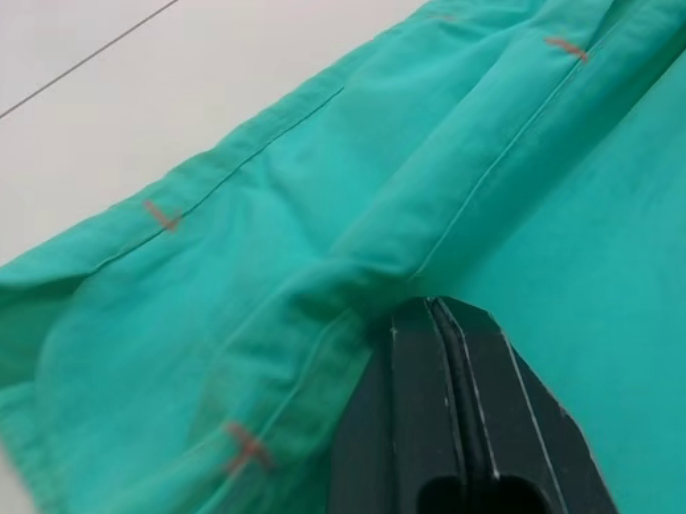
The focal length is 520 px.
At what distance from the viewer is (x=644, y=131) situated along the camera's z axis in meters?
0.109

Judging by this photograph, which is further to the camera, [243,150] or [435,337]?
[243,150]

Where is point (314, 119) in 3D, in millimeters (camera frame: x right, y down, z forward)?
(-7, -35, 135)

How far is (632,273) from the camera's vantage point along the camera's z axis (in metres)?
0.096

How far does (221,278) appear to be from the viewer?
0.366 feet

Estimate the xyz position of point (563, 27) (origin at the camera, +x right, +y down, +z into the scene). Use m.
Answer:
(0.048, -0.050, 0.111)

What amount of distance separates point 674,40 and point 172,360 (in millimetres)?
130

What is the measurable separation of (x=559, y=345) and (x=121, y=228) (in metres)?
0.098

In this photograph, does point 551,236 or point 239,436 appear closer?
point 239,436

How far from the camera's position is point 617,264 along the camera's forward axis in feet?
0.318

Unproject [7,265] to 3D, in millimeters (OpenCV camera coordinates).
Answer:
(-73, 2, 116)

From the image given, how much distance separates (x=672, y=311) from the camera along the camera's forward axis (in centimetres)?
9.0

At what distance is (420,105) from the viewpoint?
0.121 meters

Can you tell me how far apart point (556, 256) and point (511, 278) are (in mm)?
10

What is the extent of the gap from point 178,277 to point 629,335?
0.299 ft

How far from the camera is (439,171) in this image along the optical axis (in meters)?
0.092

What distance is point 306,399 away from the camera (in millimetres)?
75

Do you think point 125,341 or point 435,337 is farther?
point 125,341

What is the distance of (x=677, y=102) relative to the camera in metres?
0.112

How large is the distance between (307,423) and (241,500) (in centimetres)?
1.3

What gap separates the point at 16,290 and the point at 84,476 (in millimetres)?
44
